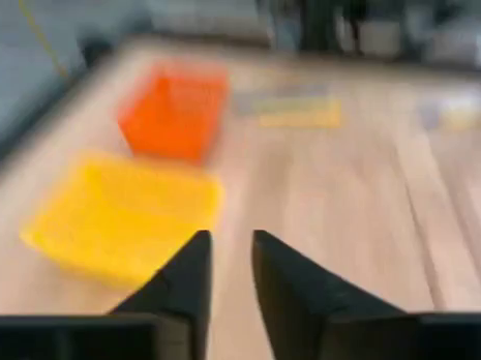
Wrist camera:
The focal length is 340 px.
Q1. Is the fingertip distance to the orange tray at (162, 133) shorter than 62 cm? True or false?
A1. True.

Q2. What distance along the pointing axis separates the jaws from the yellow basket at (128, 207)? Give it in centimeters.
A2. 24.4

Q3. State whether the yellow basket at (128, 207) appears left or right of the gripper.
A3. left

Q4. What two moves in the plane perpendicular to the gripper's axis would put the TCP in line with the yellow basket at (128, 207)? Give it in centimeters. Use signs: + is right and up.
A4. (-9.3, -9.0)

